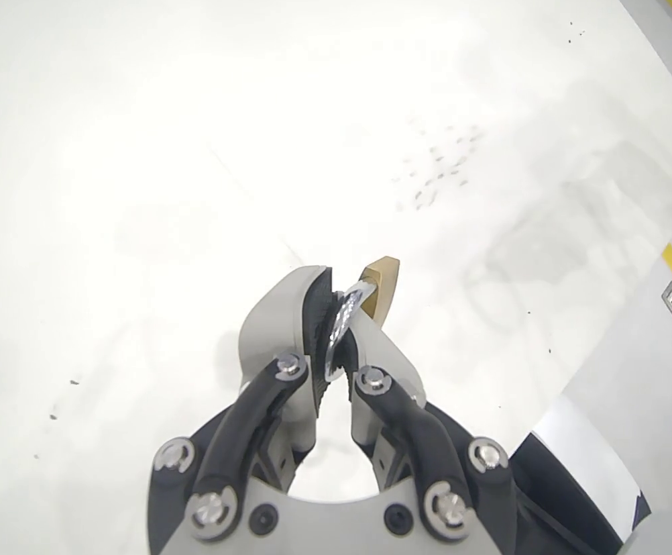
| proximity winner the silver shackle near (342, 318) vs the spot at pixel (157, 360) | silver shackle near (342, 318) |
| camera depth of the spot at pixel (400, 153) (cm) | 27 |
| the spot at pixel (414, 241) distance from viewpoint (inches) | 10 |
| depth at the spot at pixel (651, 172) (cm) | 36 |
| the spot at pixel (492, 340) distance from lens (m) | 0.27 |
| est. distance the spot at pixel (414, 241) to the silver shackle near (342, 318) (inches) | 7 |
